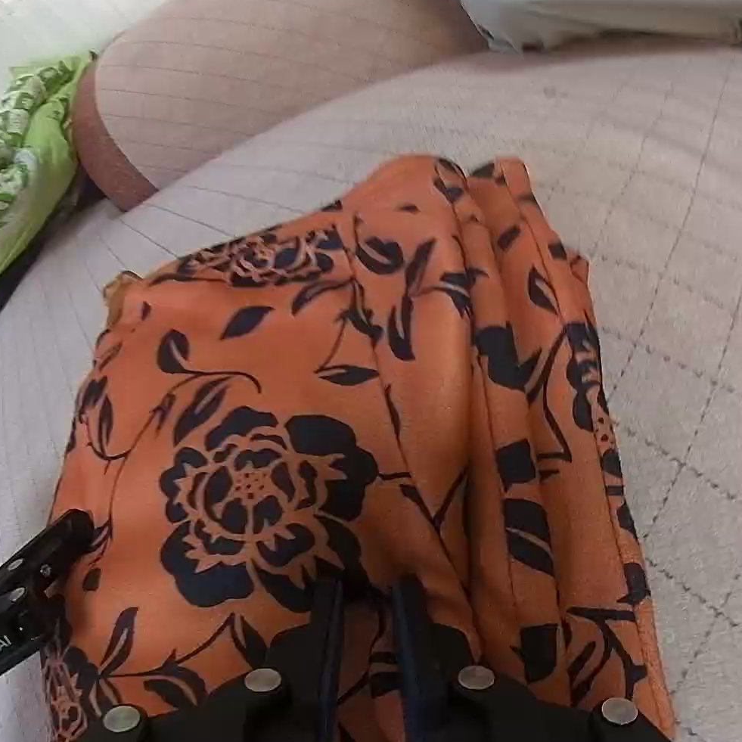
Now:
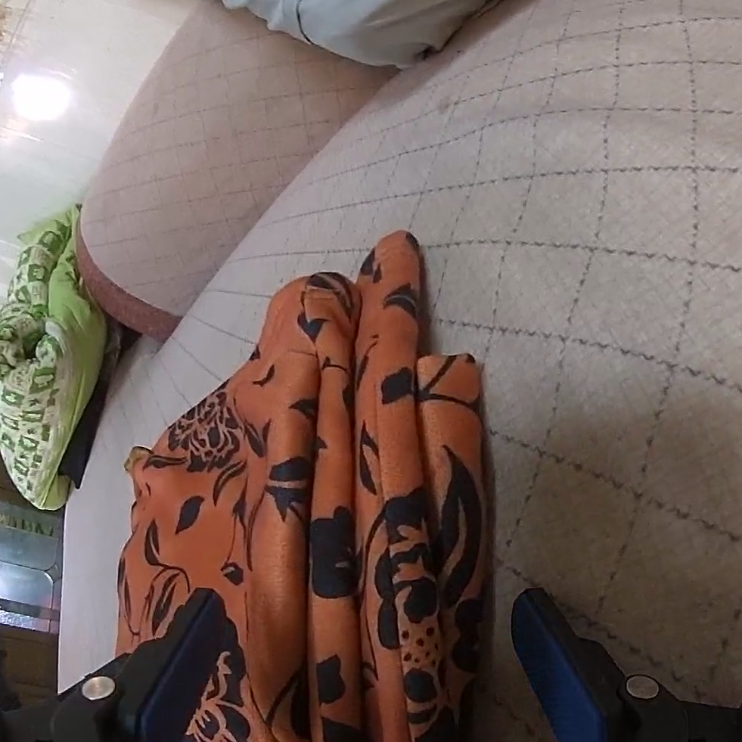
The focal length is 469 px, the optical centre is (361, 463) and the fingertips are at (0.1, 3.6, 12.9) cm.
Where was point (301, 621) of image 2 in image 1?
[469, 412]
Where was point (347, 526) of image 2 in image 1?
[512, 340]
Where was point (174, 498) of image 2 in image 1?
[216, 308]
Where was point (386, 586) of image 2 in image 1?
[577, 382]
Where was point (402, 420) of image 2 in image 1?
[567, 274]
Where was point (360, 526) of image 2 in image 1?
[531, 340]
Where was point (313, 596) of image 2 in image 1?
[491, 388]
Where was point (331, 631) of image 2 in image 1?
[517, 418]
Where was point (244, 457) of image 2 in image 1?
[349, 274]
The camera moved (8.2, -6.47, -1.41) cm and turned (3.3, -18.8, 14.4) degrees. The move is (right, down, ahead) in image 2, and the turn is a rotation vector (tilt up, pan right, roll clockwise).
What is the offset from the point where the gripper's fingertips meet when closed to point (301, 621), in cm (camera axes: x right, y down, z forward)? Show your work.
In image 1: (469, 412)
Lens distortion: small
Corrected for the turn = (469, 412) rotated by (-3.3, 18.8, -14.4) degrees = (632, 384)
Disparity in x = 632 - 301 = 331 px
Pixels from centre = 632 - 361 = 271 px
Depth = (focal length · move right - pixels from centre · move ahead) / disparity = (469 · 8.2 - 271 · (-1.41)) / 331 = (3845.8 - (-382.11)) / 331 = 4227.91 / 331 = 12.8 cm
Right of the camera ≈ -1.7 cm
Down from the camera ≈ 4.5 cm
Offset = (right, down, depth) - fingertips = (-1.7, 4.5, 12.8) - (0.1, 3.6, 12.9) = (-1.8, 0.9, -0.1) cm
Would the fingertips close on that exact spot? yes
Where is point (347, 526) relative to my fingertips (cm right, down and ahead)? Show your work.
In image 1: (512, 340)
Lens distortion: small
Corrected for the turn = (512, 340) rotated by (-3.3, 18.8, -14.4) degrees = (662, 291)
Disparity in x = 662 - 347 = 315 px
Pixels from centre = 662 - 361 = 301 px
Depth = (focal length · move right - pixels from centre · move ahead) / disparity = (469 · 8.2 - 301 · (-1.41)) / 315 = (3845.8 - (-424.41)) / 315 = 4270.21 / 315 = 13.6 cm
Right of the camera = (x - centre x) · depth / focal length = (347 - 361) · 13.6 / 469 = -0.4 cm
Down from the camera = (y - centre y) · depth / focal length = (526 - 463) · 13.6 / 469 = 1.8 cm
Offset = (right, down, depth) - fingertips = (-0.4, 1.8, 13.6) - (0.1, 3.6, 12.9) = (-0.5, -1.8, 0.7) cm
Would the fingertips close on that exact spot? maybe
